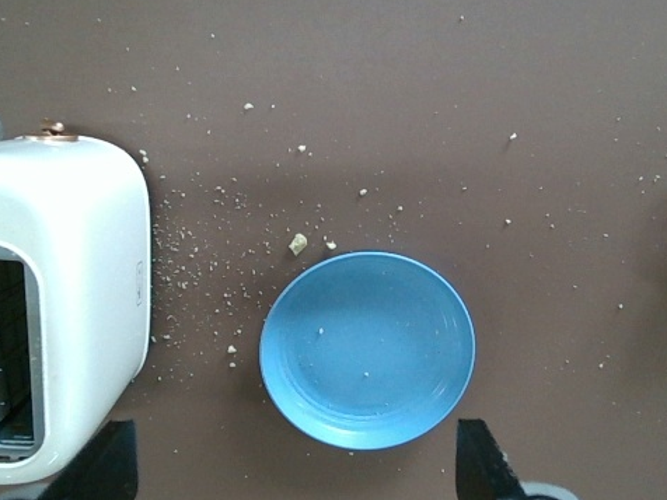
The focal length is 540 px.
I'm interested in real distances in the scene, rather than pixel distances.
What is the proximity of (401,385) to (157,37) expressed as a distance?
0.384 m

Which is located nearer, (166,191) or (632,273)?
(166,191)

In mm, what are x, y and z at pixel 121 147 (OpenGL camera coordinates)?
(-184, 89, -465)

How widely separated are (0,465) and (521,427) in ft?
1.498

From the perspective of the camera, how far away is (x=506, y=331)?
0.527 m

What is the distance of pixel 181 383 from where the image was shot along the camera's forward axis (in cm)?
52.8

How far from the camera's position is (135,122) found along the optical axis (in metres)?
0.460

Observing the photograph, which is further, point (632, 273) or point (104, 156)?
point (632, 273)

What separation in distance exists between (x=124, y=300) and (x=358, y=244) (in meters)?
0.205

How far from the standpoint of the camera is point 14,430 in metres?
0.369

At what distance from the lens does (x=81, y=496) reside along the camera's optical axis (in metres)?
0.120

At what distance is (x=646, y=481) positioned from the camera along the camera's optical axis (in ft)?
1.905

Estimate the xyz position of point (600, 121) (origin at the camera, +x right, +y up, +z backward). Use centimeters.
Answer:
(23.7, 11.5, -47.6)

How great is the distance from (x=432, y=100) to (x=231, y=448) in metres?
0.388

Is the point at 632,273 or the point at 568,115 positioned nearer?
the point at 568,115

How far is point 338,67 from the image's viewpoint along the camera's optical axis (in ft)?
1.493

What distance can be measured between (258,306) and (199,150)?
0.499 feet

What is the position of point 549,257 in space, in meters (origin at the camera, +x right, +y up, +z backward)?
(0.203, -0.006, -0.509)

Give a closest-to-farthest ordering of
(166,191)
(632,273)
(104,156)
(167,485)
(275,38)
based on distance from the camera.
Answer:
1. (104,156)
2. (275,38)
3. (166,191)
4. (632,273)
5. (167,485)

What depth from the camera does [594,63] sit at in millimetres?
463

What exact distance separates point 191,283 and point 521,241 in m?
0.308

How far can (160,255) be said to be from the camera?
49.3 cm

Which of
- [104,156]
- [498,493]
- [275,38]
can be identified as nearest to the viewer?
[498,493]
